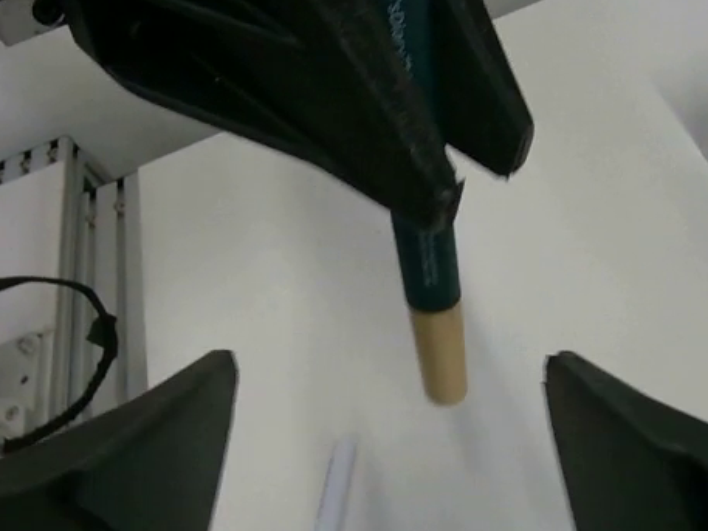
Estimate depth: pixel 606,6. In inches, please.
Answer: 20.1
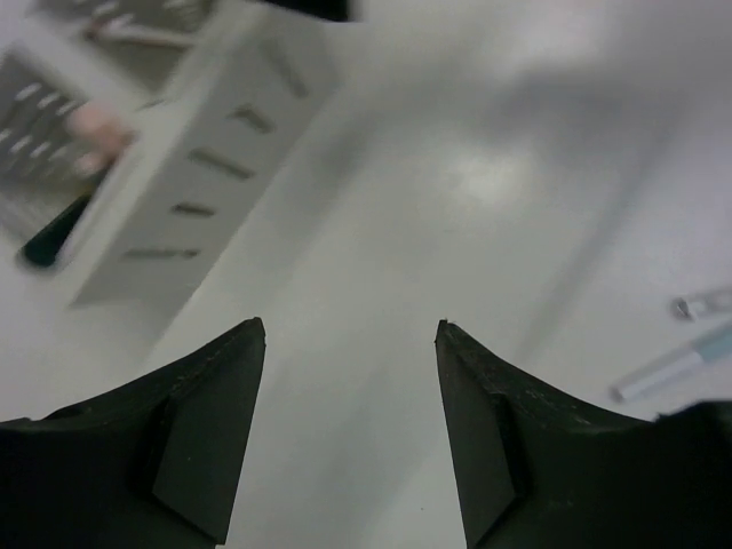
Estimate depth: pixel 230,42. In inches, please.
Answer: 7.7
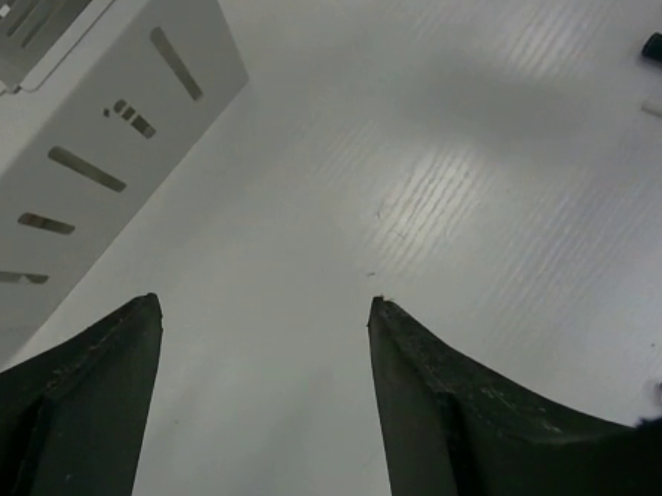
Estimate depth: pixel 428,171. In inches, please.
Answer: 12.9
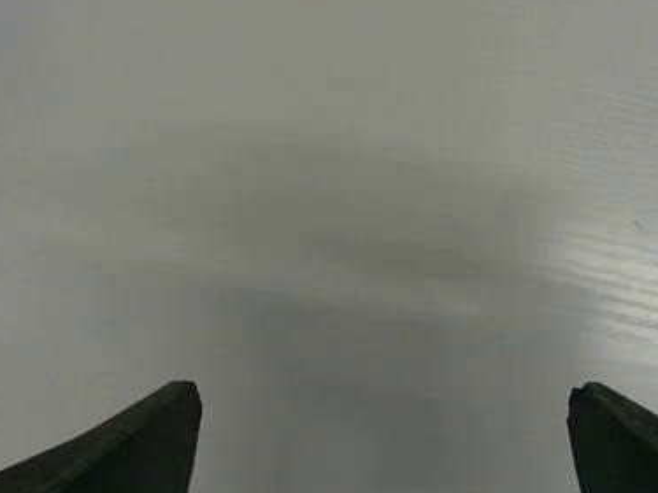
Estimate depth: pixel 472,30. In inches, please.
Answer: 9.5
